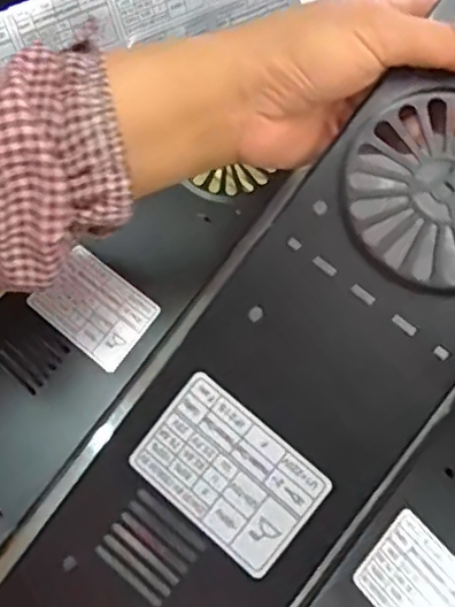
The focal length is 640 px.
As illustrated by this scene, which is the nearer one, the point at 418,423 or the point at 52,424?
the point at 418,423

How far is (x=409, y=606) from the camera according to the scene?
15.45 inches

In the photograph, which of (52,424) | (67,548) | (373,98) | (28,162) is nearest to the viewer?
(28,162)

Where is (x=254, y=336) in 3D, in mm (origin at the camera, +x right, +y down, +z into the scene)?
(10, 11, 286)

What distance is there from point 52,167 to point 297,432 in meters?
0.150

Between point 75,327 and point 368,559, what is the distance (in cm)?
20.4

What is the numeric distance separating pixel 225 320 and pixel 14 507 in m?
0.175

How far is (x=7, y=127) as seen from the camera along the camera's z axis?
0.733 feet

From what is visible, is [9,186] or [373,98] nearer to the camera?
[9,186]

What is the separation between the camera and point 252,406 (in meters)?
0.290

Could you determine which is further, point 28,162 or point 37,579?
point 37,579

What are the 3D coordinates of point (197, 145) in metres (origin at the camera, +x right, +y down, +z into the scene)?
(-0.013, -0.066, 0.258)

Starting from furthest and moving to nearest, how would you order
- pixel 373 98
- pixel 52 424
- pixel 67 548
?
pixel 52 424 → pixel 67 548 → pixel 373 98

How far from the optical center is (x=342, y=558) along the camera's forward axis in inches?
15.49

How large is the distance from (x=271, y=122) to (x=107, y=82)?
7.0 cm

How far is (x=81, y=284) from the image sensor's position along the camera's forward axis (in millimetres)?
407

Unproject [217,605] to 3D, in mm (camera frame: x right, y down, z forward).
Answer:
(-7, 119, 300)

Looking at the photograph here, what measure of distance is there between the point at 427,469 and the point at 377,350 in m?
0.161

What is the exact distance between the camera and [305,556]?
295 mm

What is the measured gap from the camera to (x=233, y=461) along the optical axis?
0.954 feet

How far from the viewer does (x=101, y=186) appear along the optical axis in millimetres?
246

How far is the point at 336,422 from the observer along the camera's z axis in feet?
0.950
